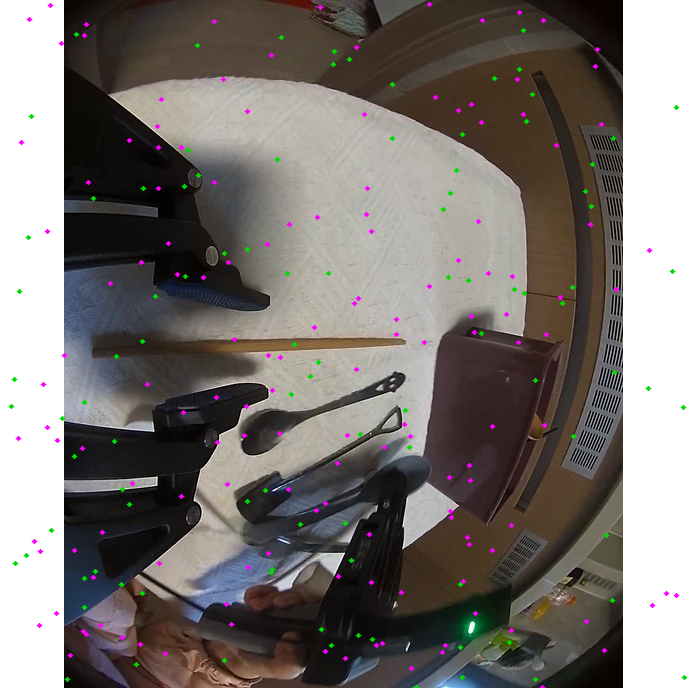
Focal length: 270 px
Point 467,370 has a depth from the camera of 20.2 cm.
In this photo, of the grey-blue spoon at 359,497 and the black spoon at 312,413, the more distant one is the grey-blue spoon.
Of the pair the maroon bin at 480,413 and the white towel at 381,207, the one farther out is the maroon bin.
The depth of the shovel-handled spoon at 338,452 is 19.4 cm.
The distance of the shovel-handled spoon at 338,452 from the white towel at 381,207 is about 18.5 cm.
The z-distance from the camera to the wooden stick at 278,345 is 15.0 cm.
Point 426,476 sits 19.5 cm from the camera.
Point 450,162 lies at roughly 19.1 cm from the camera.
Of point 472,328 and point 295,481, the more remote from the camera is point 472,328.
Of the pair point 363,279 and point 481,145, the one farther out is point 481,145.
